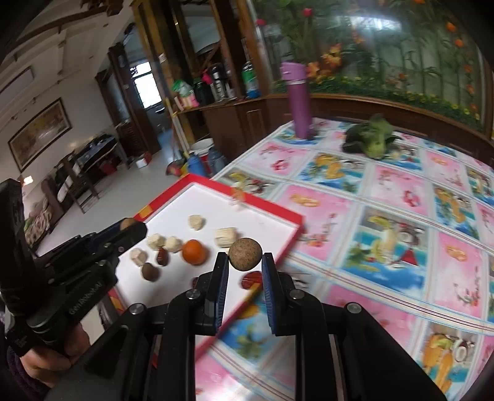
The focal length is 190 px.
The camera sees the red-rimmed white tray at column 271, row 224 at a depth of 27.1 cm.
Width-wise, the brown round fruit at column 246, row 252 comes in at 2.2 cm.
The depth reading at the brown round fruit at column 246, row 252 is 11.5 cm.
